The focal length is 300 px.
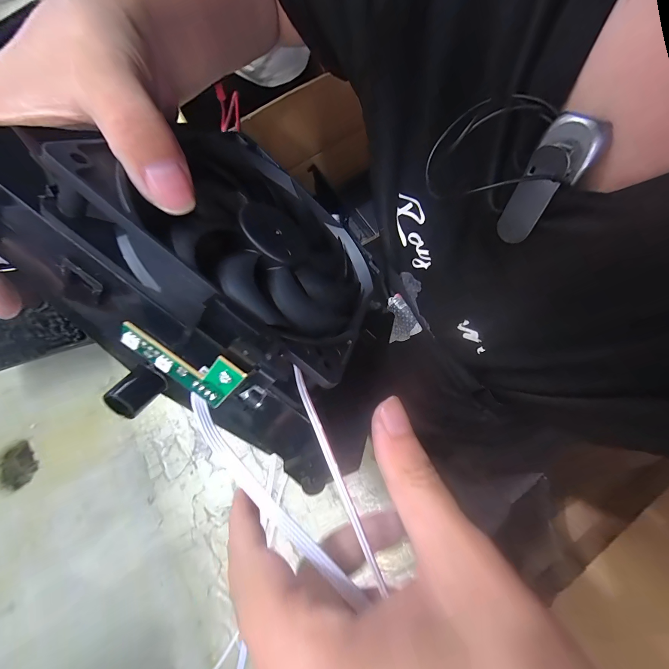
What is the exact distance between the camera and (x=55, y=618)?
0.866ft

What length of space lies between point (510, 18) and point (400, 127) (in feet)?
0.273

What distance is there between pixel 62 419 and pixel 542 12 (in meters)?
0.480

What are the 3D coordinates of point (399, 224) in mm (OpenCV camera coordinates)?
(57, -96, 264)

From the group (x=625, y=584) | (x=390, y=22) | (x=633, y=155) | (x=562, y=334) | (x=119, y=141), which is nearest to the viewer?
(x=119, y=141)

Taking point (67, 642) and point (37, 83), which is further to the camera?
point (67, 642)

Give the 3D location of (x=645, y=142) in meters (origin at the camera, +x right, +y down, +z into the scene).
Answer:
(0.127, -0.078, 0.123)

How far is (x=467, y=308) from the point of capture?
223 mm

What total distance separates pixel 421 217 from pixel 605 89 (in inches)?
4.79

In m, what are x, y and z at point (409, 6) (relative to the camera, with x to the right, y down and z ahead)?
(0.048, -0.210, 0.193)

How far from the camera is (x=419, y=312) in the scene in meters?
0.292

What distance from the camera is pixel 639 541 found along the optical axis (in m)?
0.330

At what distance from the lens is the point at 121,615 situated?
10.37 inches

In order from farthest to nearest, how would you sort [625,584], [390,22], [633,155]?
[625,584] → [390,22] → [633,155]

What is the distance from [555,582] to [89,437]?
0.788 meters

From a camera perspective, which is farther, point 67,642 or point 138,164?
point 67,642

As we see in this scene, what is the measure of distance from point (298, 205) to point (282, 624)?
0.197 meters

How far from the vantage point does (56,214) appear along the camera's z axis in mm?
103

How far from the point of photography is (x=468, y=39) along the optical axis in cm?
17.4

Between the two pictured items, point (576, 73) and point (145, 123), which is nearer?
point (145, 123)

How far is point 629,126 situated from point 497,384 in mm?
171

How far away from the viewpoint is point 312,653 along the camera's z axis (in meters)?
0.073

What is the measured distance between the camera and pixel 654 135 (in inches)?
4.74
